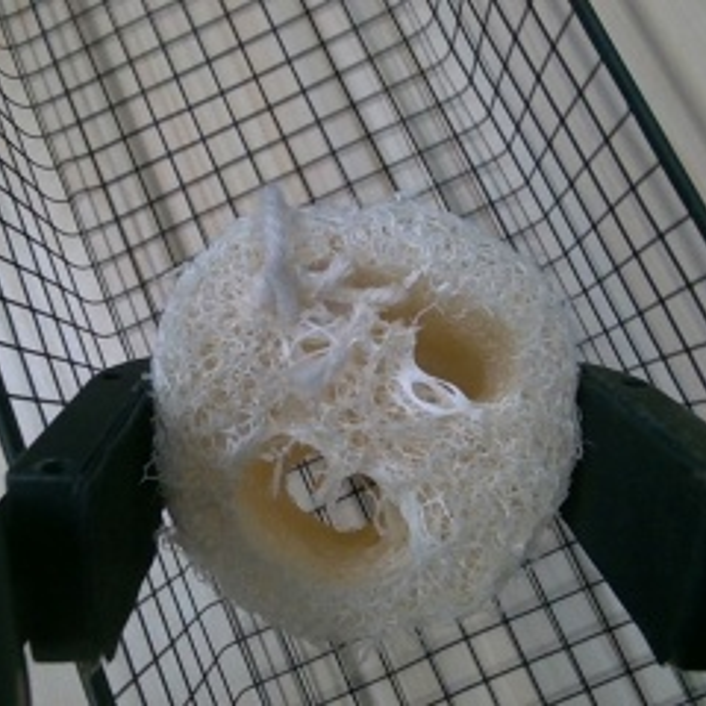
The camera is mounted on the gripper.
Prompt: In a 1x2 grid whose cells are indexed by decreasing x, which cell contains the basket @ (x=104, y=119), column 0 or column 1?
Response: column 1

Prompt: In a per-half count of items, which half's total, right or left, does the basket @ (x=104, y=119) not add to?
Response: right

